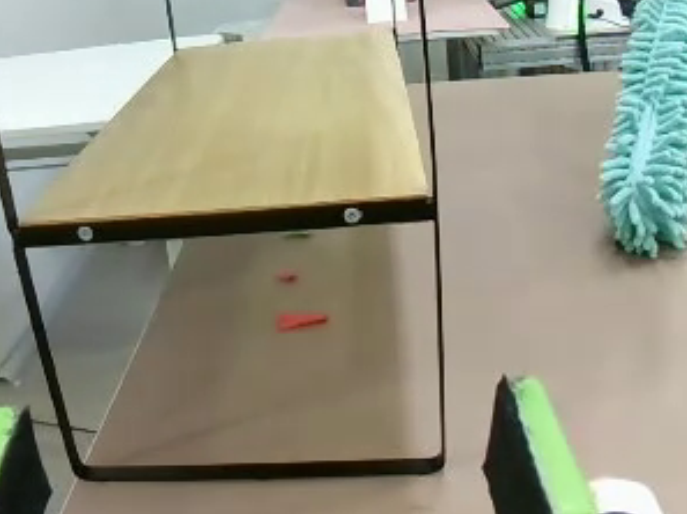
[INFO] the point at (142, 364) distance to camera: 1.8 feet.
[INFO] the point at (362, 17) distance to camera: 7.1 feet.
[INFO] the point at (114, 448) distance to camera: 1.6 feet.
